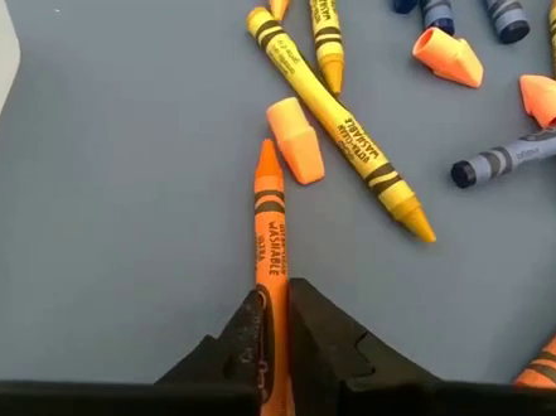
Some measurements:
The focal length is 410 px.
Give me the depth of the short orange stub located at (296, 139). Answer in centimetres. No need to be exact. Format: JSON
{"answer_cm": 11}
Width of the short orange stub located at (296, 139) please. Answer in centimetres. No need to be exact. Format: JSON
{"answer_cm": 1}
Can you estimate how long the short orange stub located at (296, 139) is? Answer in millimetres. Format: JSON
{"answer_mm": 24}
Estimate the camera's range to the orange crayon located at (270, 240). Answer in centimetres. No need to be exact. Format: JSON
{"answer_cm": 10}
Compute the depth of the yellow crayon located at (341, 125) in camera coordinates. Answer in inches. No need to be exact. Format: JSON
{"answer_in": 4}
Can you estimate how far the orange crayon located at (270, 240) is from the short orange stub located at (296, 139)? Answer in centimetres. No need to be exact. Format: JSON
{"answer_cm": 3}
